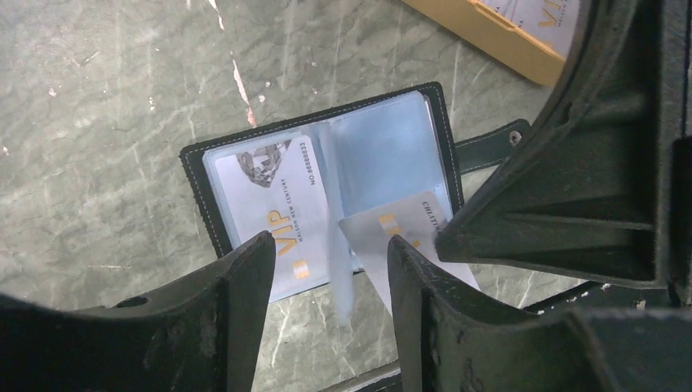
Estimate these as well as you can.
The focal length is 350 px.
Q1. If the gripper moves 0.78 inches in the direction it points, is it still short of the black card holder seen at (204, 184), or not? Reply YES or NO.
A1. YES.

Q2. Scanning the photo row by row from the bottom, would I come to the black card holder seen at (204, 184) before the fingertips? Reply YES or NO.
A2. NO.

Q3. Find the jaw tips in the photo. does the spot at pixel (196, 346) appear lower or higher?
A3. Lower.

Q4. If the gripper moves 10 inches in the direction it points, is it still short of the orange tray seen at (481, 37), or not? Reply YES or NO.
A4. NO.

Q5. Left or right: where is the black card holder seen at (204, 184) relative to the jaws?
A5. Left.

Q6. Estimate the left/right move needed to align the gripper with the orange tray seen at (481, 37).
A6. 8.2 centimeters right.

